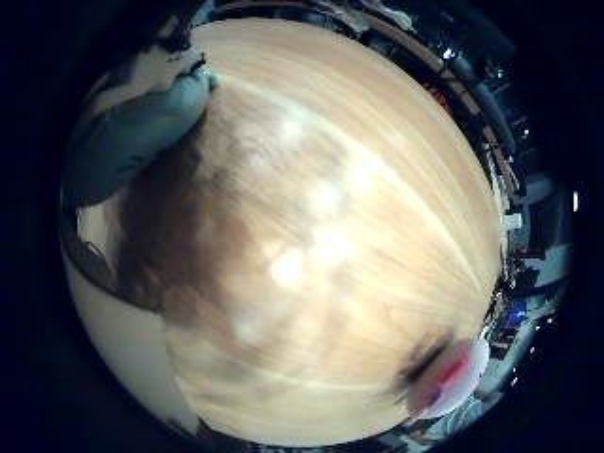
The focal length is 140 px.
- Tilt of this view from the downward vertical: 9 degrees
